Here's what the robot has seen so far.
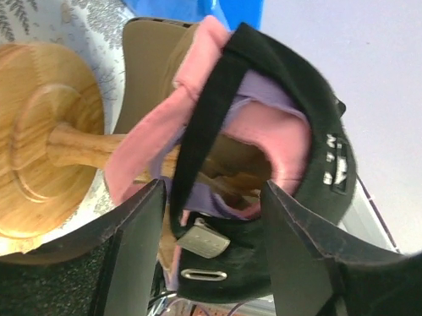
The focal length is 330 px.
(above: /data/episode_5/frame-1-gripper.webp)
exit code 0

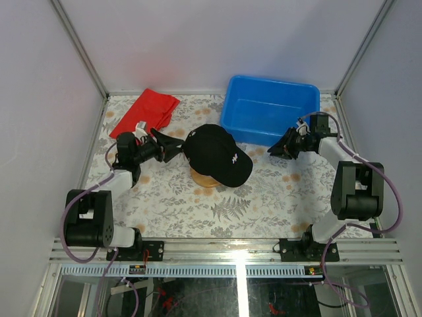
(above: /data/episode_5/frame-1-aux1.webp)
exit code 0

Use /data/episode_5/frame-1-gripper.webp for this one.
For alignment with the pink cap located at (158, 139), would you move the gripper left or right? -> left
